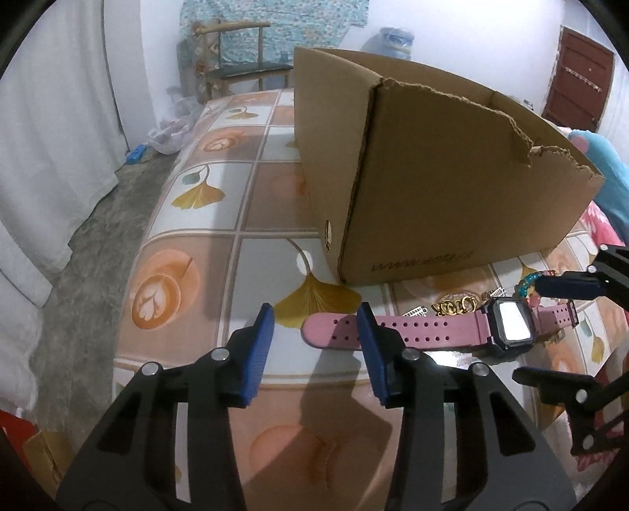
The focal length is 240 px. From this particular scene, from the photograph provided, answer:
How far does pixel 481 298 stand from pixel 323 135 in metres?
0.150

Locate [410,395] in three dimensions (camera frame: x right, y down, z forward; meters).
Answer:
(0.030, 0.047, 0.064)

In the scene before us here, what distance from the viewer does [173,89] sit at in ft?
3.822

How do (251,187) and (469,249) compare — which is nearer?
(469,249)

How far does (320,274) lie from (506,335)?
12.7 cm

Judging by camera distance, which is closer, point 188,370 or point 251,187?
point 188,370

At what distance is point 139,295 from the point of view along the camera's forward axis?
12.7 centimetres

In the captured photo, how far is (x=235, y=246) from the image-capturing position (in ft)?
0.515

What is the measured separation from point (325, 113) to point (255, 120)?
0.240 meters

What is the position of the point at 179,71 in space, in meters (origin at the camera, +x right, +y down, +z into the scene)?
(-0.994, -1.291, 1.164)

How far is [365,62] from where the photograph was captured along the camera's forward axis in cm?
22.4

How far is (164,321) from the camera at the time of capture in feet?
0.386

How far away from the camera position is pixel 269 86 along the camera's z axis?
1.338 metres

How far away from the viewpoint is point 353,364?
114mm

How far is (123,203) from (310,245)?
45.67 inches

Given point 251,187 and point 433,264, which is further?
point 251,187

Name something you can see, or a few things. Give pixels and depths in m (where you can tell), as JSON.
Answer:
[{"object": "beaded bracelet", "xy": [526, 281]}, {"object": "chair", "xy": [243, 59], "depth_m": 1.282}, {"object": "tiled tabletop", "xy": [196, 275], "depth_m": 0.140}, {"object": "torn cardboard box", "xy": [452, 196], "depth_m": 0.093}, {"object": "pink watch", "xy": [432, 328], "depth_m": 0.124}, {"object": "gold chain", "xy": [456, 306]}]

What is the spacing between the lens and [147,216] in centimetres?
80.6
